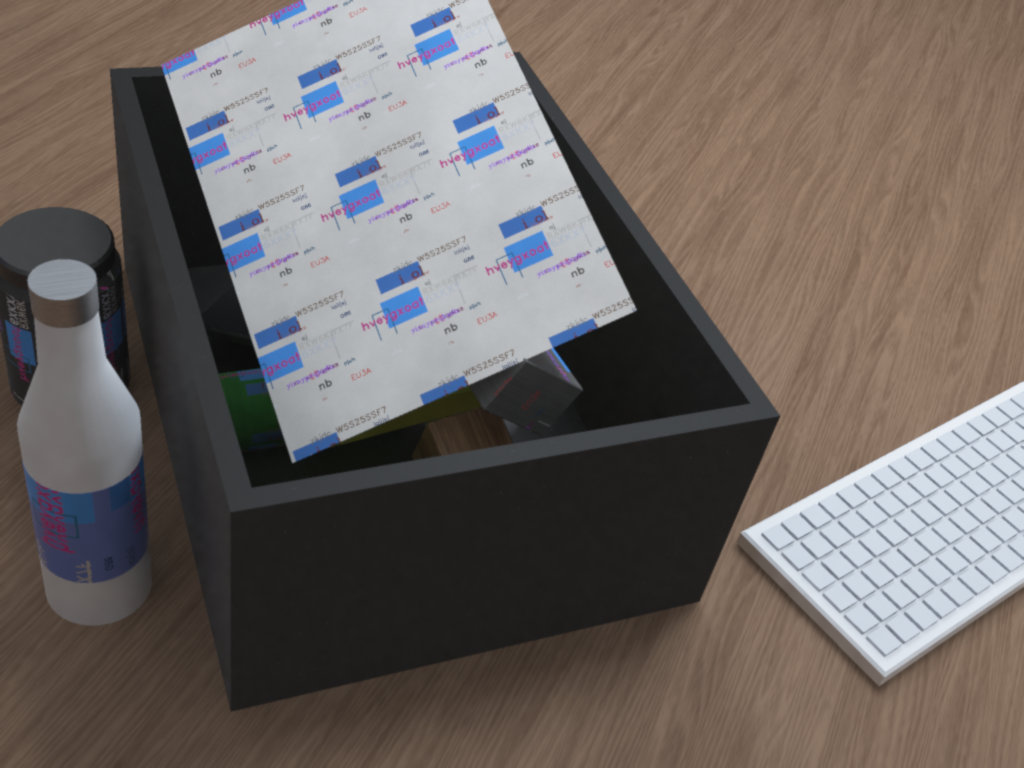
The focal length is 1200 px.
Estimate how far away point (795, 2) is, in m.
1.482
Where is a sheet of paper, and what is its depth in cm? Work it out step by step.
Position in the image: (387, 207)
Edge pixels: (226, 262), (545, 121)
Size in the image = sqrt((545 - 226)^2 + (262 - 121)^2) = 349 px
Real size ≈ 21.0 cm
Distance from the camera = focal length * real size / size in the image = 1200 * 21.0 / 349 = 72.2 cm
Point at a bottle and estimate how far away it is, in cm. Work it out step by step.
Position in the image: (83, 457)
Edge pixels: (21, 452), (140, 432)
Size in the image = sqrt((140 - 21)^2 + (452 - 432)^2) = 121 px
Real size ≈ 5.8 cm
Distance from the camera = focal length * real size / size in the image = 1200 * 5.8 / 121 = 57.5 cm
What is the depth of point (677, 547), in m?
0.718
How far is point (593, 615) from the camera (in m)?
0.738
